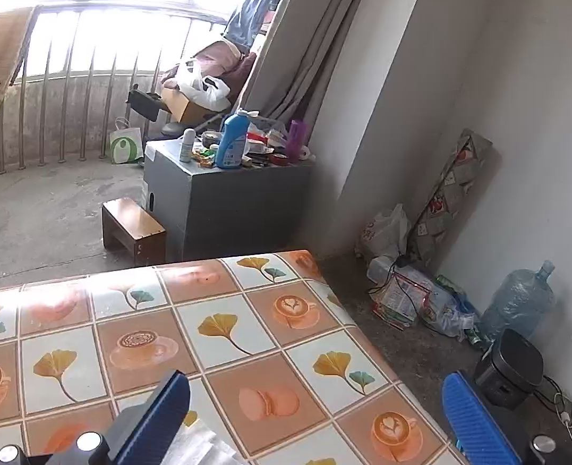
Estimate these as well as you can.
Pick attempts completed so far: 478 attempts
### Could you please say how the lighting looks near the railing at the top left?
Very bright and overexposed

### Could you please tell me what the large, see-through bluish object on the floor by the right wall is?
It is a large plastic water jug.

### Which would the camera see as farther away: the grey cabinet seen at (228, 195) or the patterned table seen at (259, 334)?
the grey cabinet

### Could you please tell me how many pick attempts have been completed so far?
478 attempts

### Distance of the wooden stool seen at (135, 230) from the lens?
99.4 cm

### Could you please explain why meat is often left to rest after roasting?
Resting helps the meat keep more of its juices when it is cut.

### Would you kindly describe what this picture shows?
A robot gripper is in front of a table with a leaf and coffee cup tile pattern, in a room with a grey cabinet, a small wooden stool and assorted household items.

